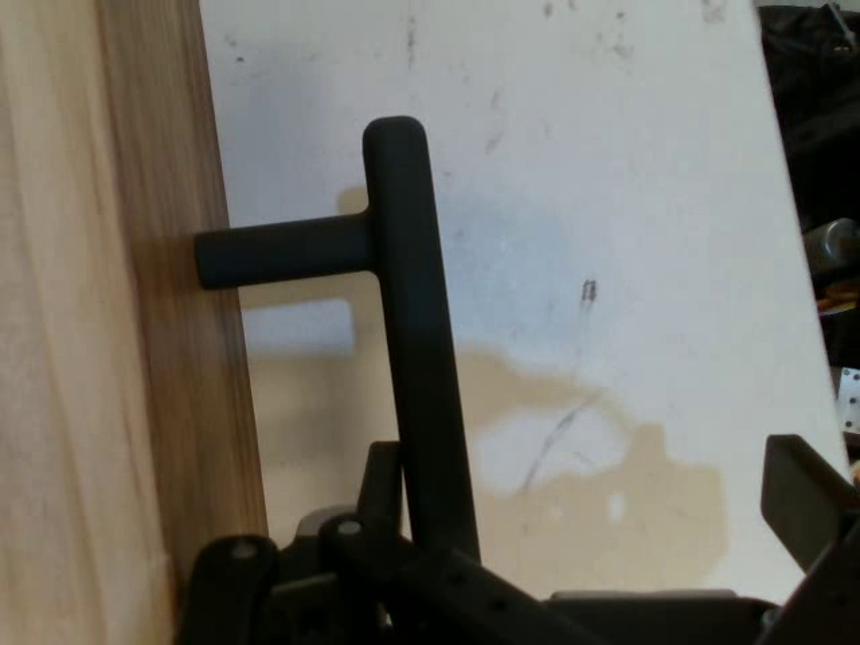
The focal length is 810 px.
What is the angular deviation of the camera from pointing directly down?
2 deg
